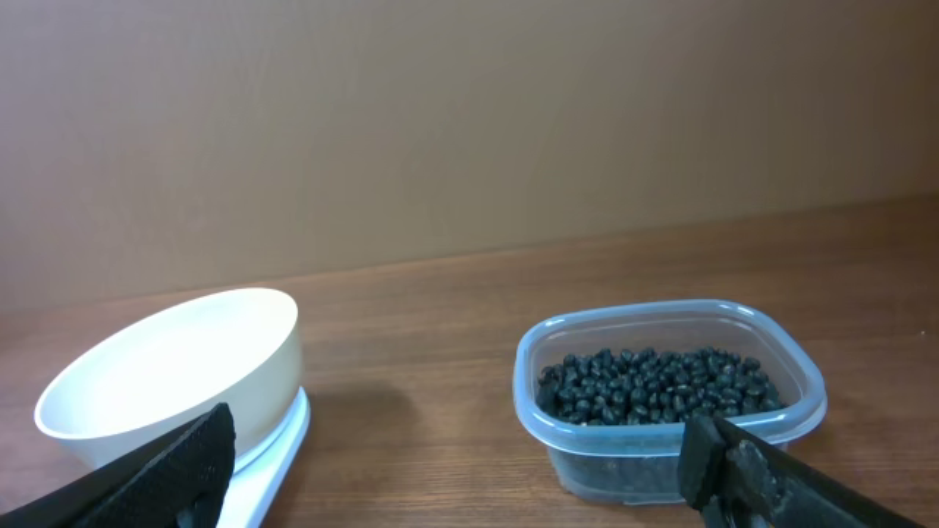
Holding the scale seen at 261,467 in place, does the gripper have to shift left to align with it horizontally? Return JSON.
Answer:
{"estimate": true}
With the gripper not moving, is it right or left that the bowl seen at 210,352 must go in the image to align with it? Return JSON.
Answer:
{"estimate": "right"}
For reaching the scale seen at 261,467, does the bowl seen at 210,352 go up or down in the picture? Return JSON.
Answer:
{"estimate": "down"}
